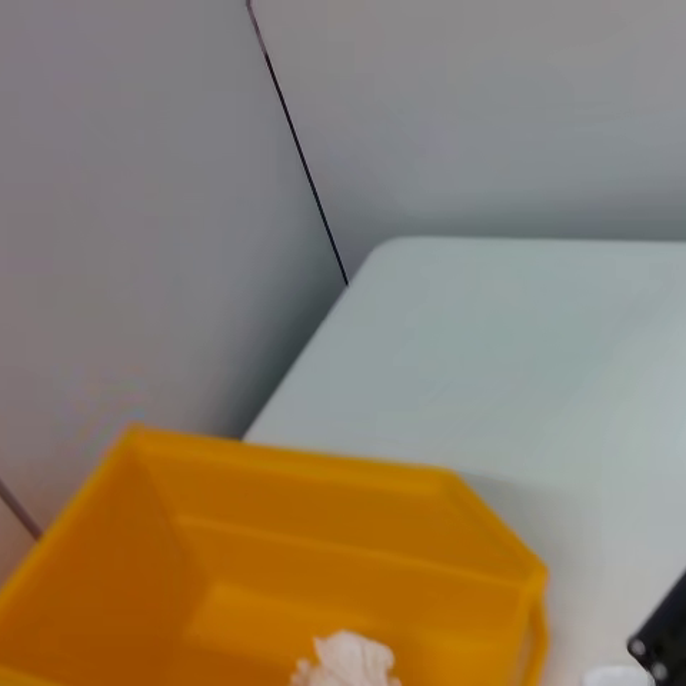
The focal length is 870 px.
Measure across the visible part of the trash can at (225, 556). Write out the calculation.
Physical size ≈ 23.2 cm
Opposite edges: (27, 556), (536, 556)
Size in the image = 536 - 27 = 509 px
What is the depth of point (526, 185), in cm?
71.4
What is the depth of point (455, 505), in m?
0.379
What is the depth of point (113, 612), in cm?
44.0
